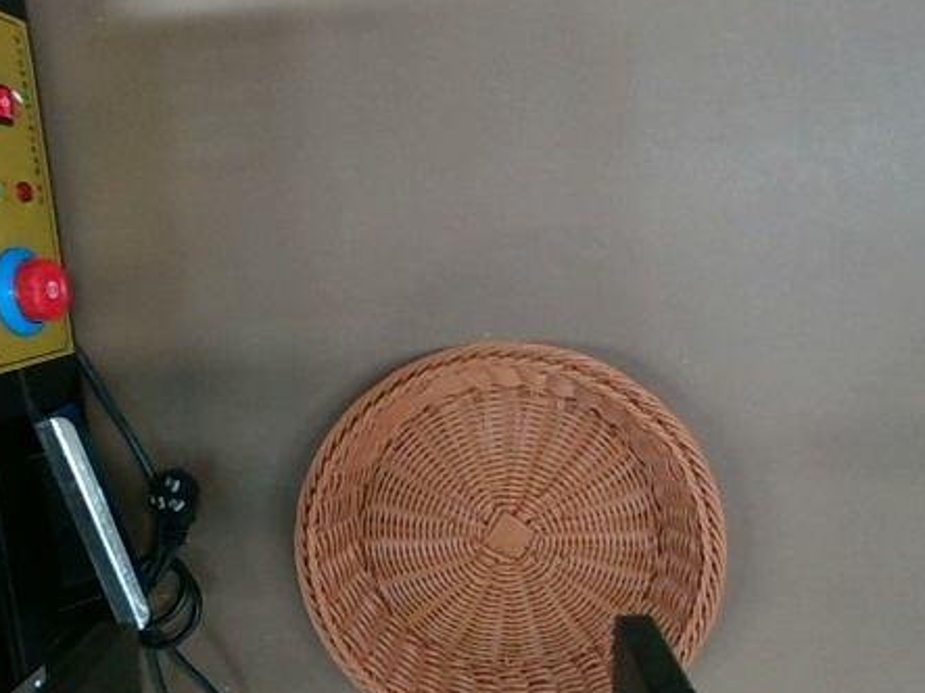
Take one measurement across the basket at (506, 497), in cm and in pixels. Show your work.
Actual size ≈ 28.8 cm
Edges: (345, 669), (671, 415)
Apparent size = √((671 - 345)² + (669 - 415)²) = 413 px
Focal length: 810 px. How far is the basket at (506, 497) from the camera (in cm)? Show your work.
Depth = focal length · actual size / apparent size = 810 · 28.8 / 413 = 56.5 cm
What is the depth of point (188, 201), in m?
0.577
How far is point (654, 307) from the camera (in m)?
0.571
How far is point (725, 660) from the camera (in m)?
0.612
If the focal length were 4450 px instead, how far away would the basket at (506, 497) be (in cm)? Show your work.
Depth = focal length · actual size / apparent size = 4450 · 28.8 / 413 = 310.3 cm
